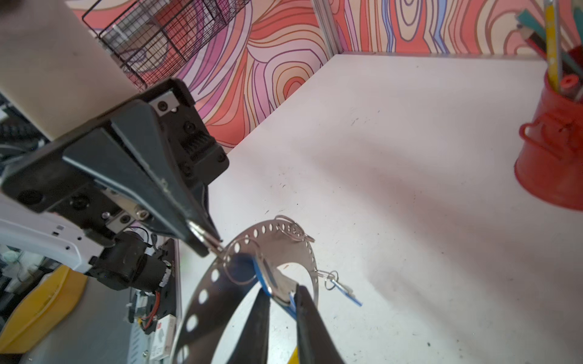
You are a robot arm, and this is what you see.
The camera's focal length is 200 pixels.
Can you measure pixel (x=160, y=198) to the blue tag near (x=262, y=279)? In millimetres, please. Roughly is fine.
52 millimetres
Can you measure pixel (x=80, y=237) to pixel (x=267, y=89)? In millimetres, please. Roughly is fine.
593 millimetres
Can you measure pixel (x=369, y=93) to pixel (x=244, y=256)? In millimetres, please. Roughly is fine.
500 millimetres
